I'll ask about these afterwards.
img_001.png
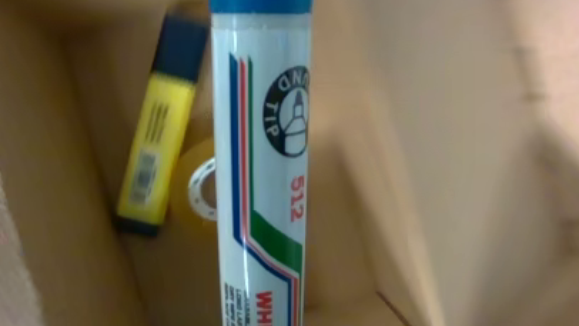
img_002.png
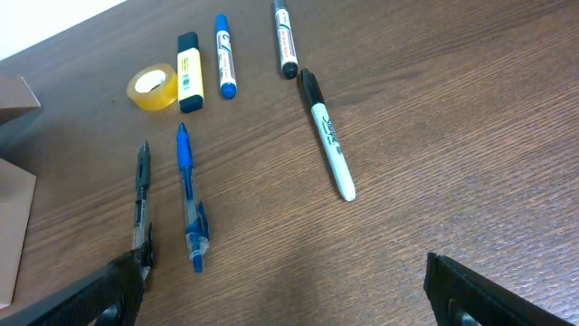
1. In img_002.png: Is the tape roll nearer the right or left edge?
left
